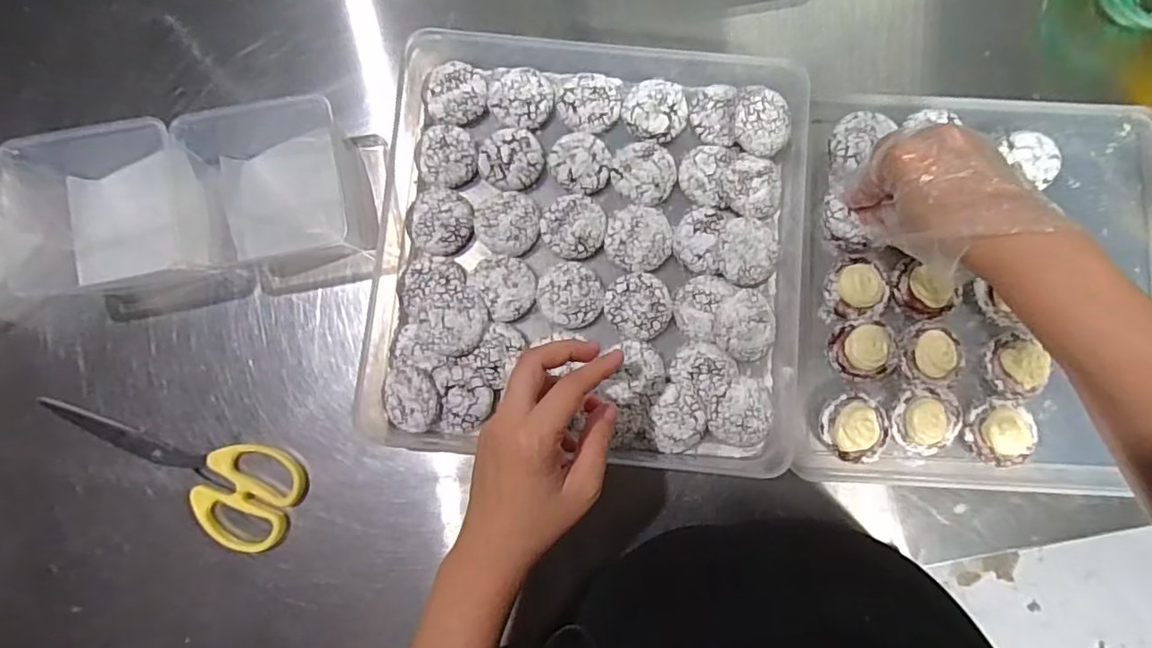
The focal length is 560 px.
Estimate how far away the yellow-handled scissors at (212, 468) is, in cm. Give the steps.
Edges: (38, 403), (302, 461)
Real size parallel to the image plane ≈ 19.3 cm
Size in pixels = √((302 − 38)² + (461 − 403)²) = 270 px
Distance = focal length × real size ÷ size in pixels = 560 × 19.3 ÷ 270 = 40.0 cm
